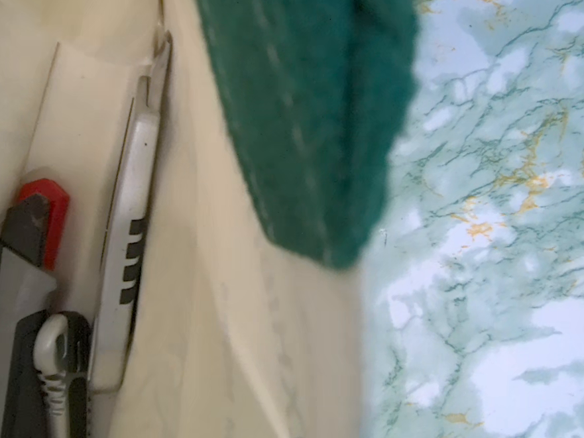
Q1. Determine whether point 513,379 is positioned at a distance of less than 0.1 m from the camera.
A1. No.

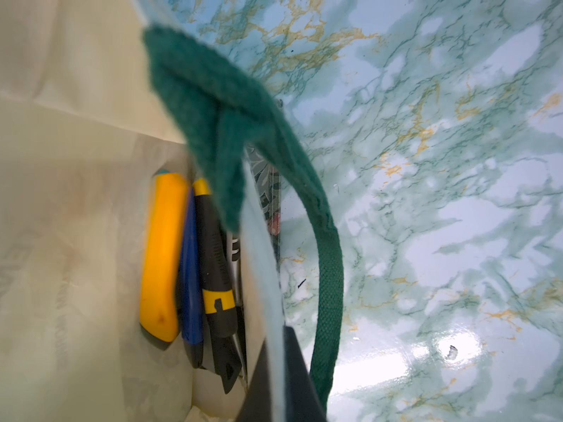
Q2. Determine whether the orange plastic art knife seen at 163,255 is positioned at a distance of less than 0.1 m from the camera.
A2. No.

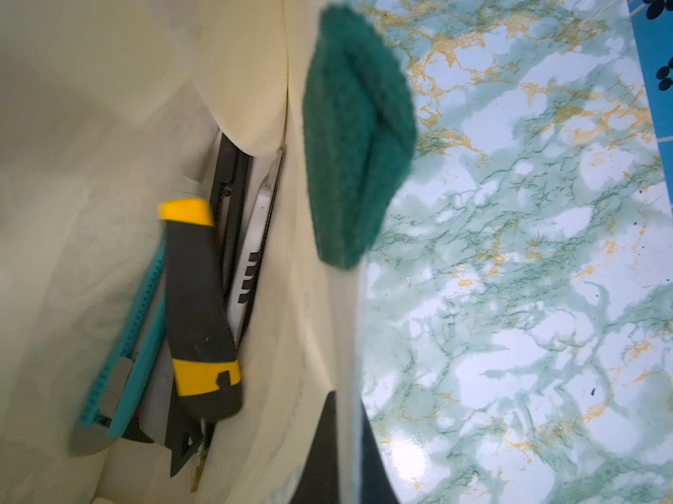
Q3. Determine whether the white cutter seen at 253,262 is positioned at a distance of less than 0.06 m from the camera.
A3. No.

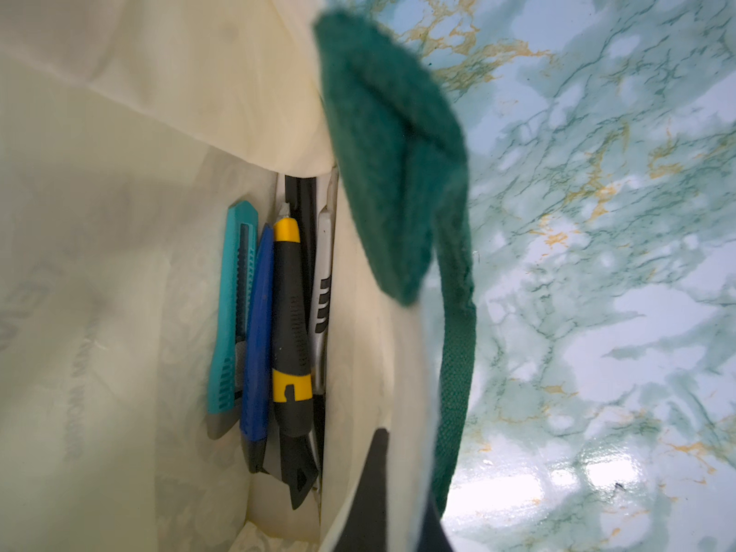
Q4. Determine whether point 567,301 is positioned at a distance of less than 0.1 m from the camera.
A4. No.

